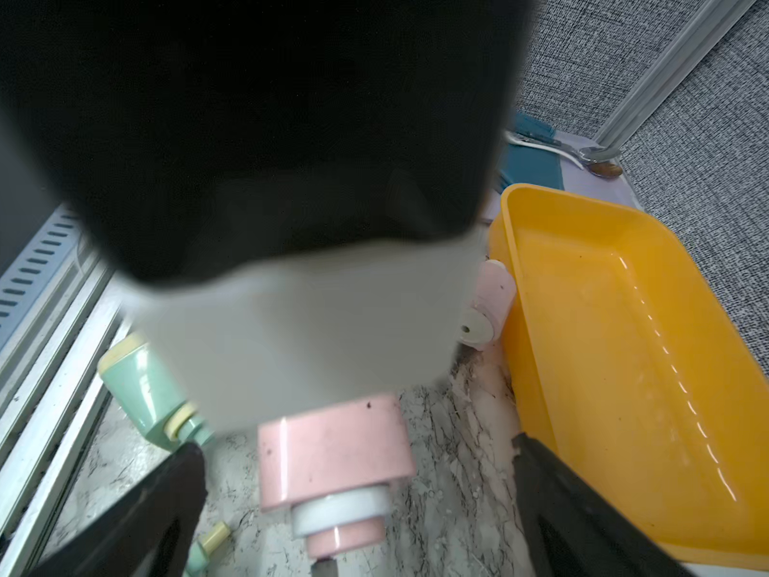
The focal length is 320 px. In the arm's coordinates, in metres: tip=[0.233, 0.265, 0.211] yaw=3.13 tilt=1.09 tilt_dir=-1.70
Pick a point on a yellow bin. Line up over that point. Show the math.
Yellow bin: pixel (644, 391)
Going straight down, the gripper lands at: (304, 502)
Offset right in the image ≈ 0.385 m
Offset up in the image ≈ 0.108 m
Image right, in the arm's axes = (cos(yaw), sin(yaw)) = (cos(3.13), sin(3.13)) = (-1.000, 0.012)
Image up, in the arm's axes = (-sin(yaw), cos(yaw)) = (-0.012, -1.000)
Move = offset right × image right + offset up × image up = 0.385 × (-1.000, 0.012) + 0.108 × (-0.012, -1.000) = (-0.386, -0.103) m
Goal = tip + move = (0.233, 0.265) + (-0.386, -0.103) = (-0.153, 0.162) m
Length of the move = √((-0.386)² + (-0.103)²) = 0.400 m
Lined up before moving (within 0.02 m)? 0.400 ≥ 0.02, so no
